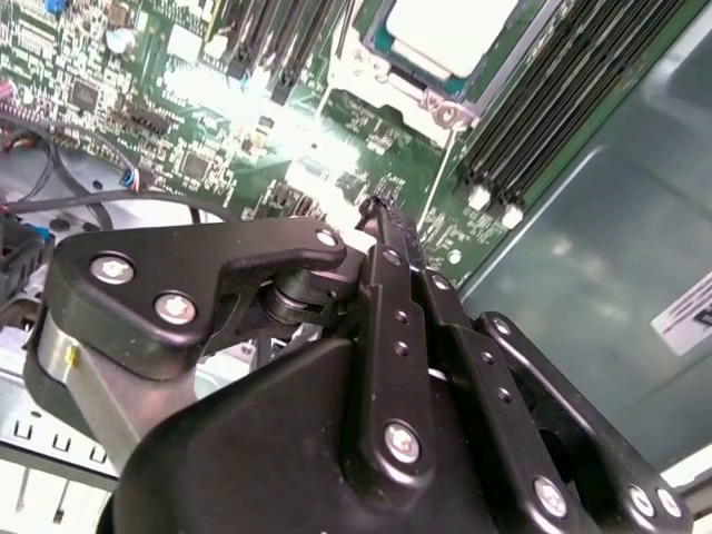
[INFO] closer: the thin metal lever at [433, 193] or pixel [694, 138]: pixel [694, 138]
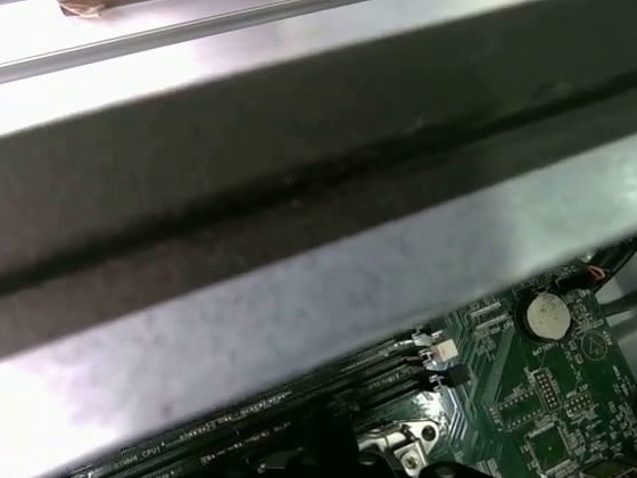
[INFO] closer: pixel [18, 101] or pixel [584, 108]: pixel [584, 108]
